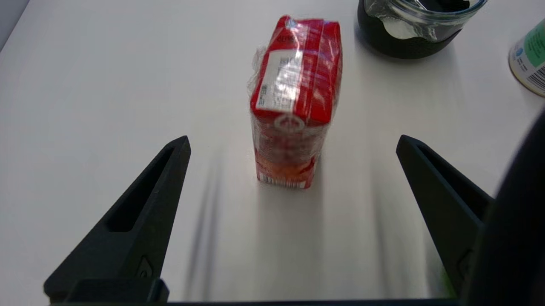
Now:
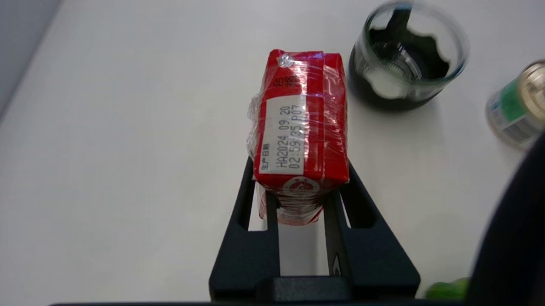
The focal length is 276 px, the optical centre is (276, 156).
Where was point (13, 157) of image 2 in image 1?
out of view
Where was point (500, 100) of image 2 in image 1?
[524, 44]
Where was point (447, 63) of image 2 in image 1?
[467, 0]
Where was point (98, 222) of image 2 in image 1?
[87, 173]
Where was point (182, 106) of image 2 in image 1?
[178, 57]
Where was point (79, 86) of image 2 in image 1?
[68, 36]
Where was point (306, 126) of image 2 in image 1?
moved
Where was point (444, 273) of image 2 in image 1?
hidden
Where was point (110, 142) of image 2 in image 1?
[101, 93]
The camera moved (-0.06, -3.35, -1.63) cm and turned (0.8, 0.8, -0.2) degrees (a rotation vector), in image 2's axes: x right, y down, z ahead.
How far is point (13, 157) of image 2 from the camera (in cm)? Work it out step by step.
Same point in image 1: out of view, so can't triangulate
Depth by eye ~ 21.1 cm
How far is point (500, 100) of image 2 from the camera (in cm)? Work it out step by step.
Same point in image 1: (524, 44)
Lens distortion: small
With the camera's turn undone = (524, 44) rotated by (-0.8, -0.8, 0.2) degrees = (516, 51)
Shift in y = 51 - 100 = -49 px
Pixels from centre = 51 - 156 = -105 px
Depth = (focal length * move down - pixels from centre * move ahead) / shift = (276 * (-3.35) - (-105) * (-1.63)) / (-49) = (-924.6 - 171.15) / (-49) = -1095.75 / (-49) = 22.4 cm
